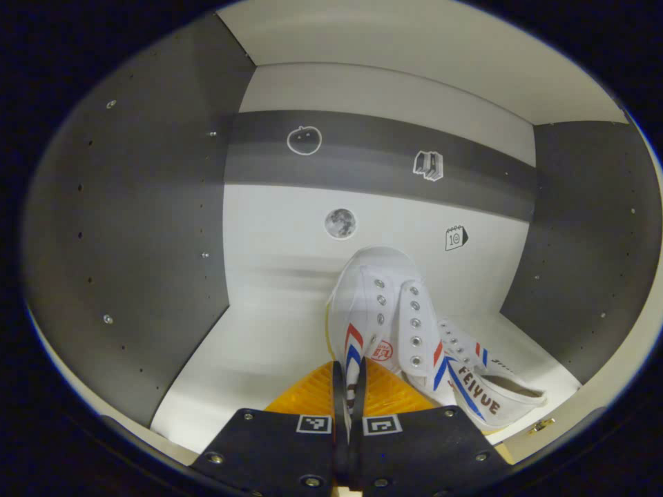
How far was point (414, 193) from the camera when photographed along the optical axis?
29.5 cm

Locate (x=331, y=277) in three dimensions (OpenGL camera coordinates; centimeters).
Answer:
(-0.1, -5.0, -33.8)

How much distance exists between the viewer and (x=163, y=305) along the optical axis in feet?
0.562

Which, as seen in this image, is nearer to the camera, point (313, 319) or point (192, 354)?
point (192, 354)

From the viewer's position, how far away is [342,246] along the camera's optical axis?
32.2cm

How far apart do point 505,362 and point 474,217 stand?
27.9cm

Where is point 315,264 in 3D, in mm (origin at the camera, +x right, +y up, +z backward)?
(-24, -26, -330)

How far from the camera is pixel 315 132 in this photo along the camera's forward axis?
0.265m

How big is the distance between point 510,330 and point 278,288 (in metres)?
0.446

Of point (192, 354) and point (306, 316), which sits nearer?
point (192, 354)

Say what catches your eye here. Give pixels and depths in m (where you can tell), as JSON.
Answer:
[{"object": "shoe cabinet", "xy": [135, 227]}, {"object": "round moon sticker", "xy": [341, 223], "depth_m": 0.310}, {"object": "shelf", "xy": [251, 346], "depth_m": 0.270}]

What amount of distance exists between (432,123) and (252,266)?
376mm

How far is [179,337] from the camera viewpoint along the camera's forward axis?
0.644ft

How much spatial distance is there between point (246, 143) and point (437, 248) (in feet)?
1.126

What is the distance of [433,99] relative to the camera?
0.240 m

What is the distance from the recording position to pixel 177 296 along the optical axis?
199 mm

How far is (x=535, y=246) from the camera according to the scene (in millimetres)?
286
